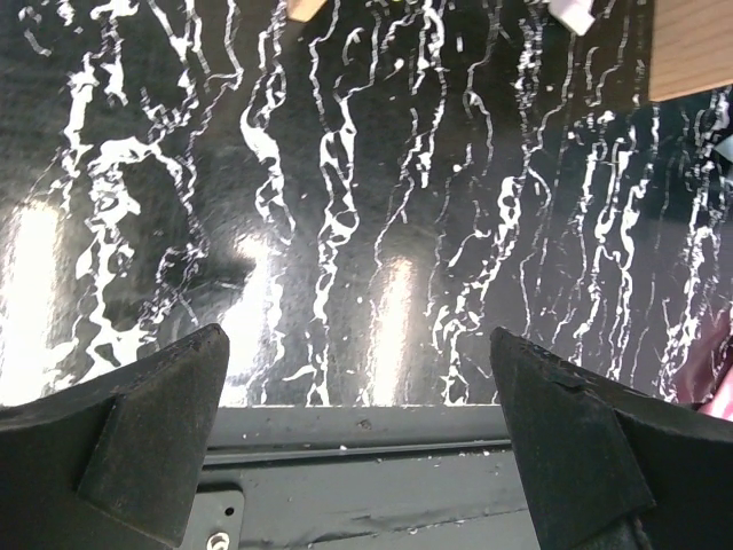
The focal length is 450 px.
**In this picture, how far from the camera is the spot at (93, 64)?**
24.3 cm, roughly.

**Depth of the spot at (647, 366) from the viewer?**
That's 50.5 cm.

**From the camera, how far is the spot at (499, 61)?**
That's 36.6 cm.

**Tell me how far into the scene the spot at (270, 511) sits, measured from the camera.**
Maybe 31.5 cm.

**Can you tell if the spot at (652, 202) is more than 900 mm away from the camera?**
Nope.

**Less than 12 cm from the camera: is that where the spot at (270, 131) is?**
Nope.

